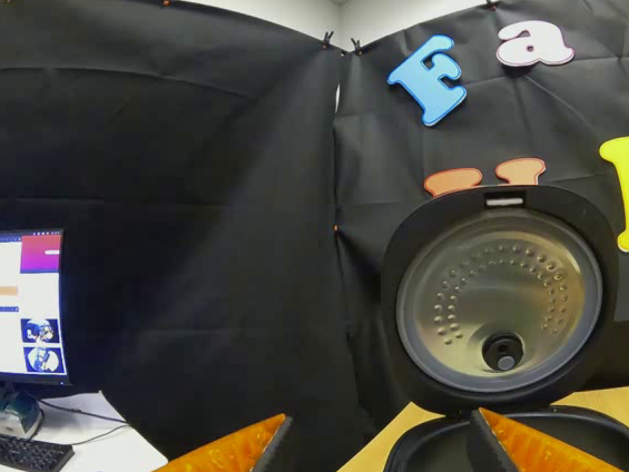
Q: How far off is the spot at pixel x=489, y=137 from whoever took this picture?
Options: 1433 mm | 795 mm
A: 795 mm
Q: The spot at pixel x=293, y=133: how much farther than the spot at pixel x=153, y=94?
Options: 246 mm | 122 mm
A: 246 mm
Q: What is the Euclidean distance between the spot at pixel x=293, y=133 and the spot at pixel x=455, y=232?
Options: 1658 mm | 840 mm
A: 840 mm
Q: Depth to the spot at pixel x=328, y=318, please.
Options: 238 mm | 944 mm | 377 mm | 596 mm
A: 944 mm
